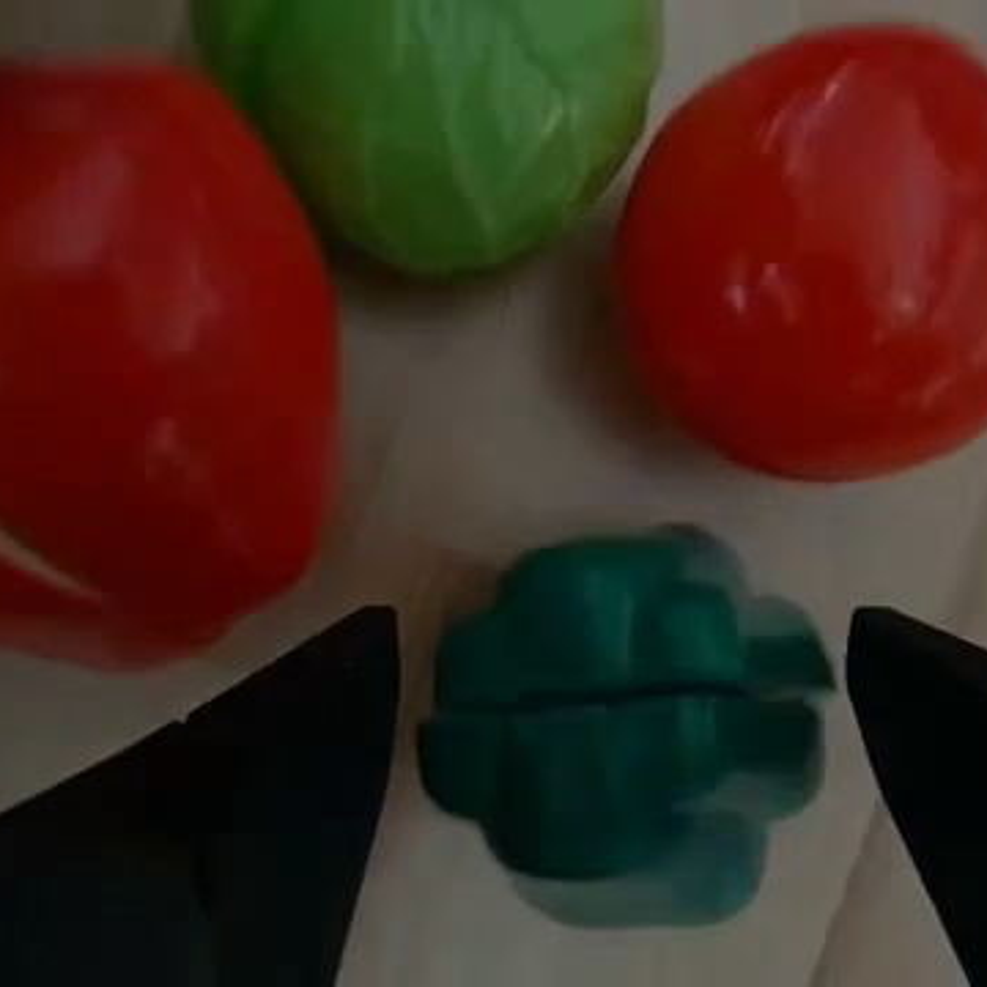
- fingertips to the red tomato: 0.053 metres
- the dark green vegetable sideways distance from gripper: 0.002 metres to the left
